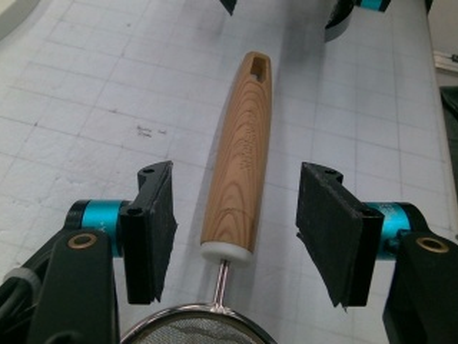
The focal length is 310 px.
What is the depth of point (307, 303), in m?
0.130
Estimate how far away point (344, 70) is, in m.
0.194
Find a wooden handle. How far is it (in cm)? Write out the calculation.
Location: (238, 177)
Endpoints: (219, 146), (266, 155)
Apparent size = √((266 - 219)² + (155 - 146)²) = 48 px
Physical size ≈ 2.1 cm
Depth = focal length × physical size / apparent size = 310 × 2.1 / 48 = 13.6 cm
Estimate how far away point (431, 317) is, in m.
0.052
